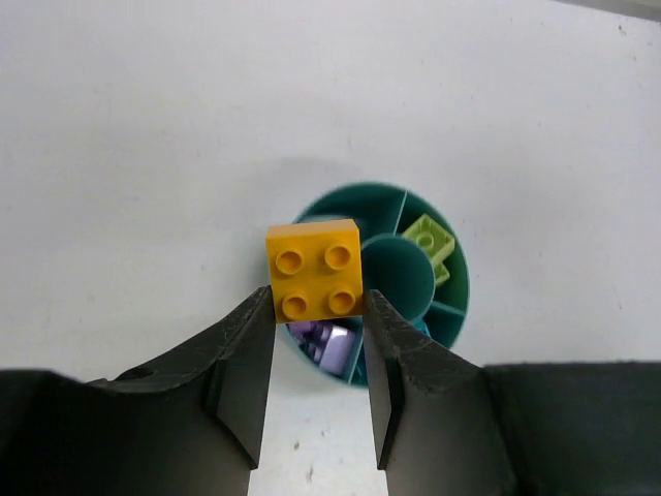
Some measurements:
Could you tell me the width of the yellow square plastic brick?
3.1 centimeters

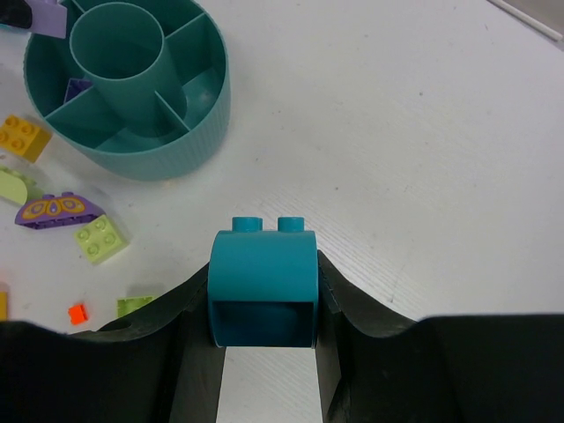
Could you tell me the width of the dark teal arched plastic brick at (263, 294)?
3.3 centimeters

